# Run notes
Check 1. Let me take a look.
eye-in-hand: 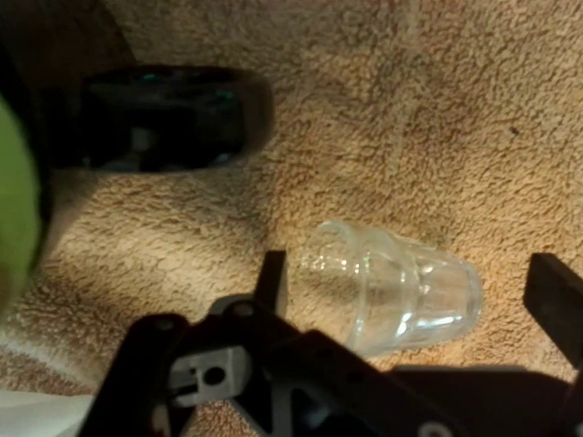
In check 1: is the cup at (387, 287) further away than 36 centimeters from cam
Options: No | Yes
No
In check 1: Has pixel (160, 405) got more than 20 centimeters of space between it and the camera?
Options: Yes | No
No
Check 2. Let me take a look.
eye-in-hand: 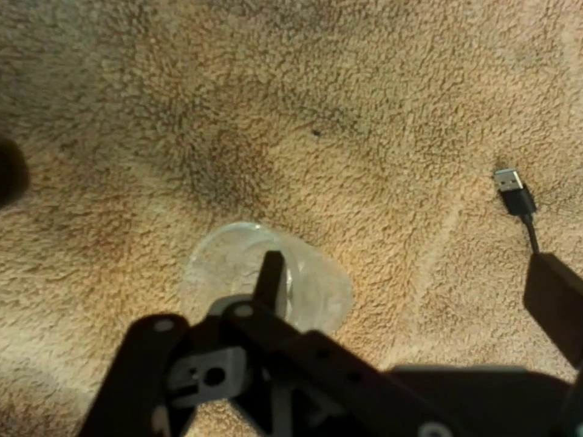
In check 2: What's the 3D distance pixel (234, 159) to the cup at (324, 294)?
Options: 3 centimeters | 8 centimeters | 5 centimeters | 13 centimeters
8 centimeters
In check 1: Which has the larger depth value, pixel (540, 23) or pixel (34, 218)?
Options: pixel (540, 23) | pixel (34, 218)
pixel (540, 23)
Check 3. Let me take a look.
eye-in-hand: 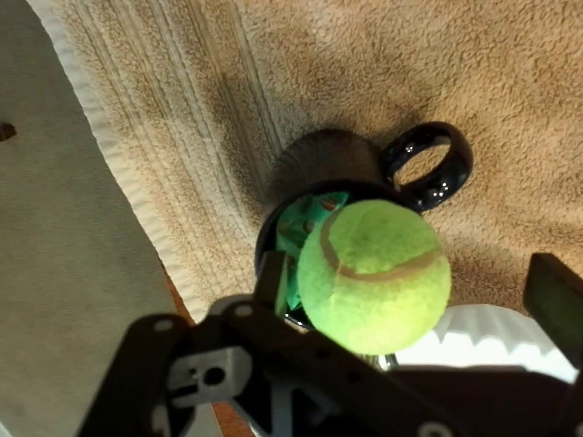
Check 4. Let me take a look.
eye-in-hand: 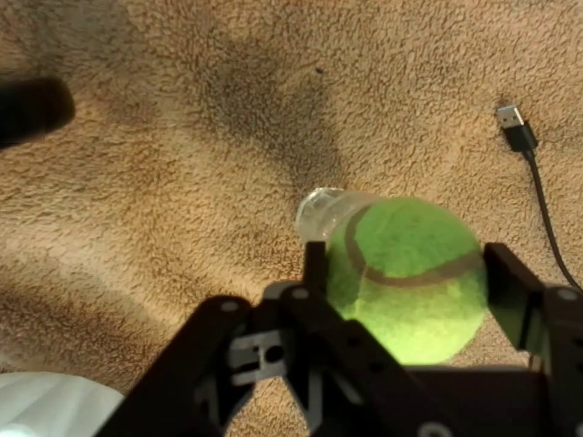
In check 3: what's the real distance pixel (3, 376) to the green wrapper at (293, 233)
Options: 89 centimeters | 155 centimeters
155 centimeters
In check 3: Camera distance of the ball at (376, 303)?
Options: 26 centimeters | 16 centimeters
16 centimeters
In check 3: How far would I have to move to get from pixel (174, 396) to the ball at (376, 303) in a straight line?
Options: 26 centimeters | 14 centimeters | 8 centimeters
8 centimeters
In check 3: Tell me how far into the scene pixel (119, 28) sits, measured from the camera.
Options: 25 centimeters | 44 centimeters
25 centimeters
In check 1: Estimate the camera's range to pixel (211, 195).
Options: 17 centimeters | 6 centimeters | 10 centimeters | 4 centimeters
17 centimeters
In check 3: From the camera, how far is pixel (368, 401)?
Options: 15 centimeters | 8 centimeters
8 centimeters
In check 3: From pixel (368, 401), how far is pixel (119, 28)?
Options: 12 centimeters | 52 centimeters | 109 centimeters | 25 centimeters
25 centimeters
